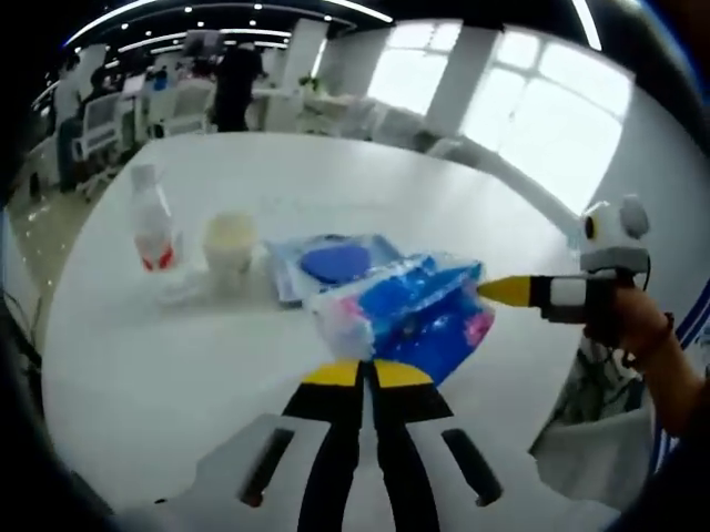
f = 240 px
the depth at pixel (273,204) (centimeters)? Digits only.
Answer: 43.5
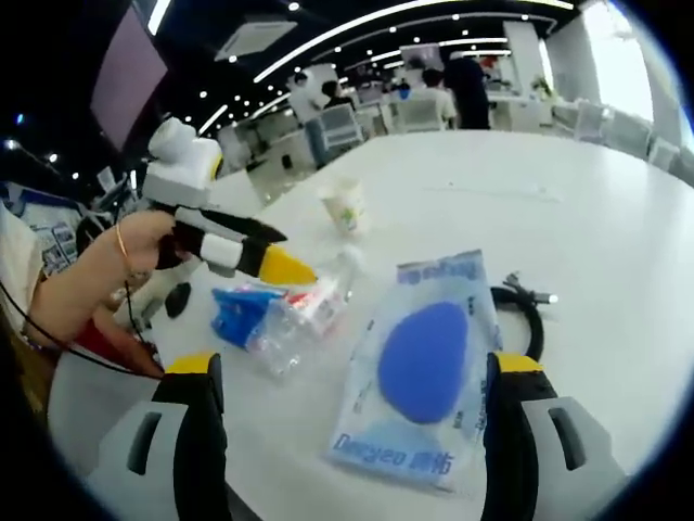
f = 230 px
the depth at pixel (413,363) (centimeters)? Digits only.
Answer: 17.3
